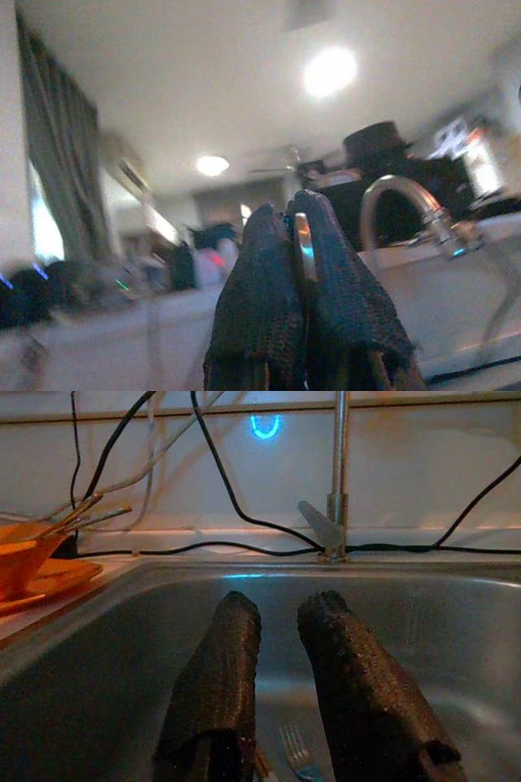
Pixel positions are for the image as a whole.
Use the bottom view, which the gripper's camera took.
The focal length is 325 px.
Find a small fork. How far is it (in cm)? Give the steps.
Location: (297, 755)
Edge pixels: (288, 762), (308, 751)
Span in the image = sqrt((308 - 288)^2 + (762 - 751)^2) = 23 px
True span: about 2.5 cm
Distance = focal length * true span / span in the image = 325 * 2.5 / 23 = 35.3 cm
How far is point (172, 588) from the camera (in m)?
0.394
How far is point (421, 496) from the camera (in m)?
0.455
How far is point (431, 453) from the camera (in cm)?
43.7
